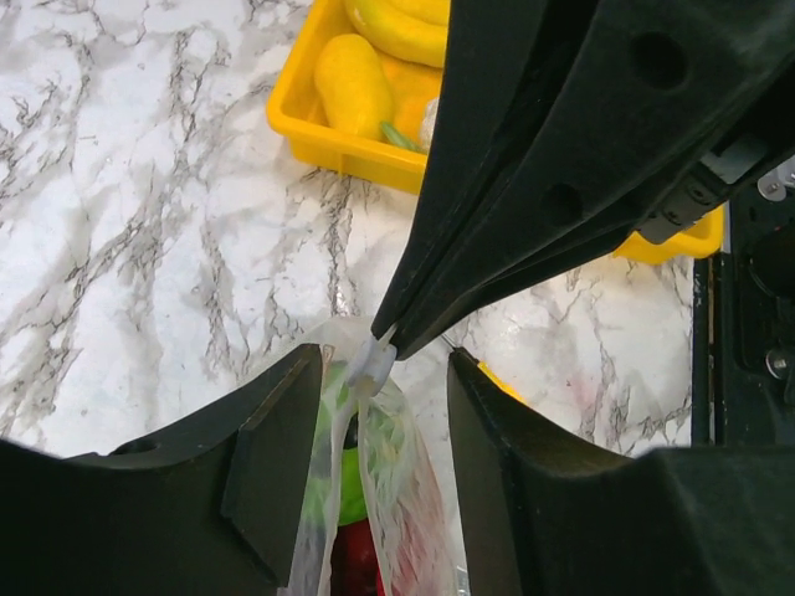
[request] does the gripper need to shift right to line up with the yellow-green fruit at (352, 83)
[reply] No.
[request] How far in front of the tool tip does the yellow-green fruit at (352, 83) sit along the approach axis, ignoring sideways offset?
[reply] ~0.312 metres.
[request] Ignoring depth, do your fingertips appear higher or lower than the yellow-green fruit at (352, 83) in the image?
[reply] Lower.
